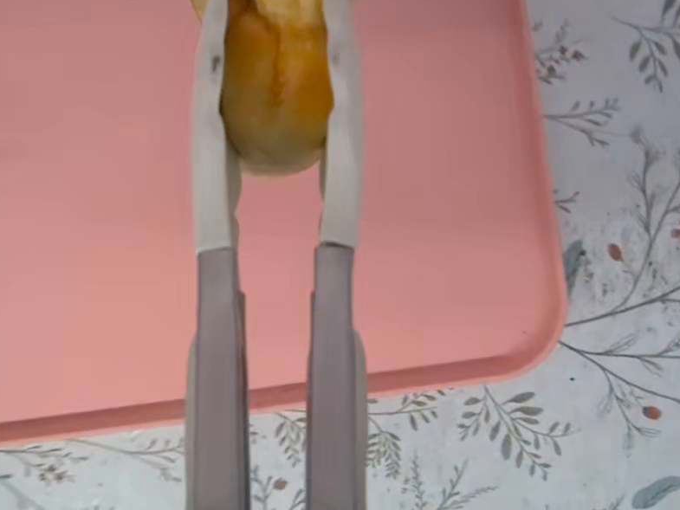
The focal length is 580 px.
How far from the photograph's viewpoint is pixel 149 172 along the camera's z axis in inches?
11.10

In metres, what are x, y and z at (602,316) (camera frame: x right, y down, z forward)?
(0.121, 0.028, 0.285)

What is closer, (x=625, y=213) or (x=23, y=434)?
(x=23, y=434)

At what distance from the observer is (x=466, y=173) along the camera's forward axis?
0.288m

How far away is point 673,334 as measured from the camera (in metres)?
0.285

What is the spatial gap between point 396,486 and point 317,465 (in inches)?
8.18

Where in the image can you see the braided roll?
(278, 44)

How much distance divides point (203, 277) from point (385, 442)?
0.667 feet

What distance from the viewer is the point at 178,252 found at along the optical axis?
0.278 m

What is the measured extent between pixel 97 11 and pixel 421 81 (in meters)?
0.164

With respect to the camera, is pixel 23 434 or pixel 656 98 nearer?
pixel 23 434

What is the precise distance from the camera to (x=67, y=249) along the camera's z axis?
0.276 metres

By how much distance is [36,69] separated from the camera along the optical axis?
11.23 inches

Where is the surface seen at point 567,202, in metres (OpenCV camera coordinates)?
(0.106, -0.022, 0.291)

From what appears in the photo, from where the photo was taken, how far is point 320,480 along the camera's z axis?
0.080 m

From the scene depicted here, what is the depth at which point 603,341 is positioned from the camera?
0.284 meters

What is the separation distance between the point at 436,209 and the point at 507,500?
0.132 m
